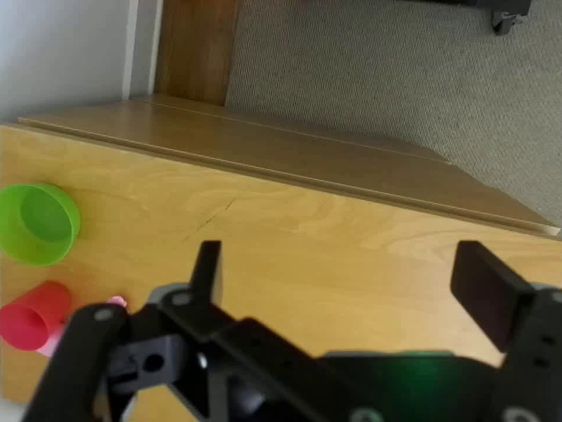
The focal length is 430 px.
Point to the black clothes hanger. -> I can't see the black clothes hanger here.
Can the camera see the red cup right now? Return a boolean. -> true
